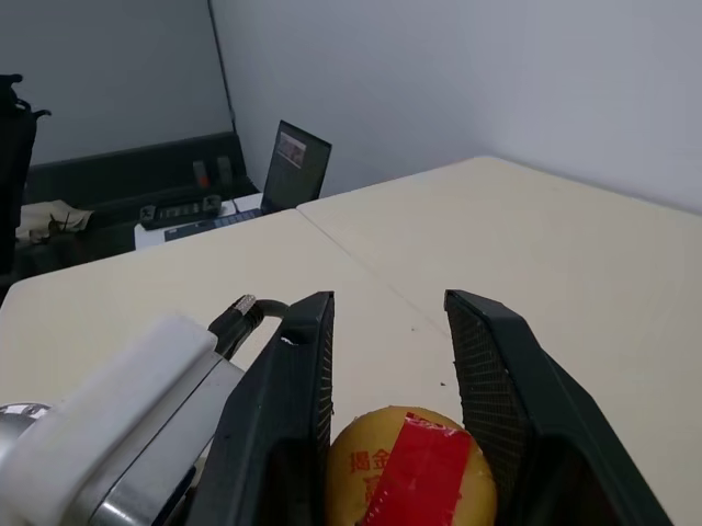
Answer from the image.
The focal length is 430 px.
Q1. How far is the round yellow-and-red cap located at <411, 481> located from the spot at pixel <132, 441> in cm?
A1. approx 5.7 cm

Q2. Report the depth value at the spot at pixel <132, 441>. Give it in cm.
A2. It's 8.6 cm away.

Q3. Roughly how far is the spot at pixel <365, 445> from the spot at pixel <595, 198> in the actual scene in cm?
A3. approx 64.3 cm

Q4. How far into the scene is the spot at pixel <405, 448>, counting from the camera in cm?
A4. About 6.7 cm from the camera.

Q5. Has the round yellow-and-red cap located at <411, 481> got more than 10 cm of space between it and the camera?
A5. nope

Q6. Now find how far the spot at pixel <273, 363> is from the spot at pixel <389, 424>. Give it in cm.
A6. I'd say 2.2 cm.

Q7. Estimate the camera's range to the spot at pixel <389, 424>. Give it in cm.
A7. About 7.1 cm.

Q8. Say whether the spot at pixel <595, 198> is located less than 40 cm from the camera that shot this.
A8. nope

